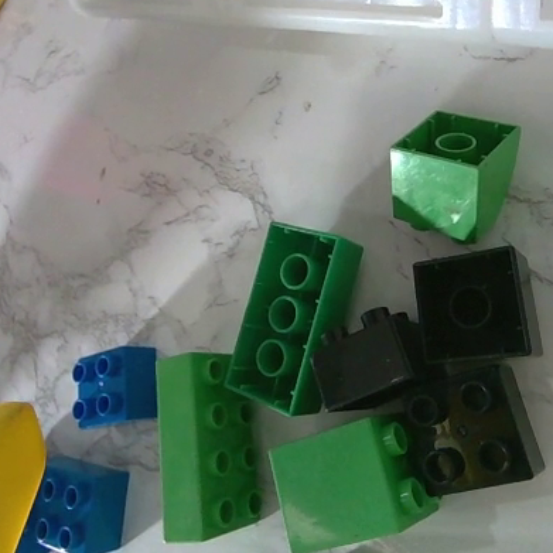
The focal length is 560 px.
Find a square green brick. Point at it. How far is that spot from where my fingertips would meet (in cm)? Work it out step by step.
Where the fingertips would meet: at (315, 435), depth: about 9.3 cm
Square green brick: at (348, 488), depth: about 16.2 cm
Ahead = object depth - fingertip depth = 16.2 - 9.3 = 6.9 cm
Right of the fingertips: about 1.0 cm
Down from the fingertips: about 4.2 cm
Straight-line distance = sqrt(ahead^2 + right^2 + down^2) = sqrt(6.9^2 + 1.0^2 + 4.2^2) = 8.1 cm
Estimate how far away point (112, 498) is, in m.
0.242
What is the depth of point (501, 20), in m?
0.168
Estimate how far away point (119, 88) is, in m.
0.322
